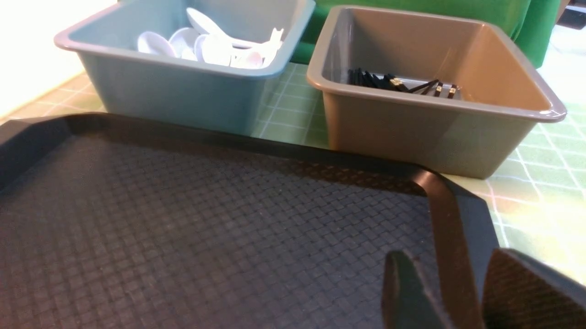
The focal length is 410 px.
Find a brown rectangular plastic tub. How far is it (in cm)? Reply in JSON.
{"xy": [456, 136], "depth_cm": 35.0}
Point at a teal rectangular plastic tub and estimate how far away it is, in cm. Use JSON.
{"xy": [176, 90], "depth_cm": 38.0}
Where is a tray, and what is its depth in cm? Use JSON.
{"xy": [180, 227], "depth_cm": 31.4}
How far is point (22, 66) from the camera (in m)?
0.442
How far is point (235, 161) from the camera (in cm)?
38.3
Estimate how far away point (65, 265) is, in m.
0.283
